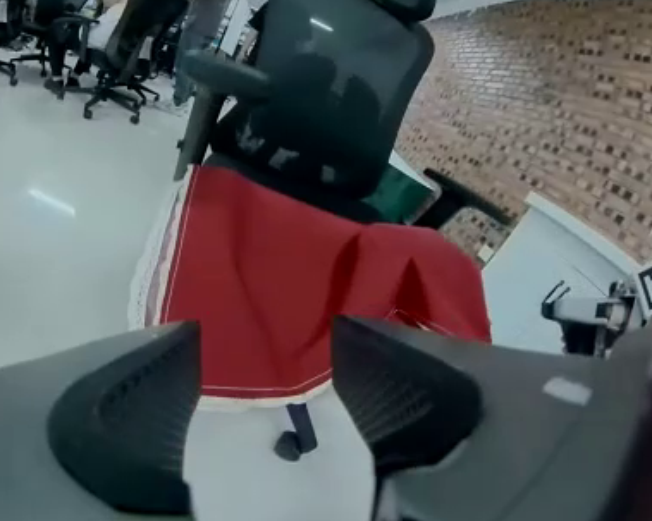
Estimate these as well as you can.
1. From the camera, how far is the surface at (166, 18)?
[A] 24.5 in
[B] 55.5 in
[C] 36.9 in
C
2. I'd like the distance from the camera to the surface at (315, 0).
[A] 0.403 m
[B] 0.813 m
A
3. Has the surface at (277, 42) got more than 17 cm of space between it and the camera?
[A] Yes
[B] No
A
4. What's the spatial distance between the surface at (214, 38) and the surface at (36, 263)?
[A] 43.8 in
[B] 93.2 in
B
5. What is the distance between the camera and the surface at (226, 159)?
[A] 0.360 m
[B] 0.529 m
B
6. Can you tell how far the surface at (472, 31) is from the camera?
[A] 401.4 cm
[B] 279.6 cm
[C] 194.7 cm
C
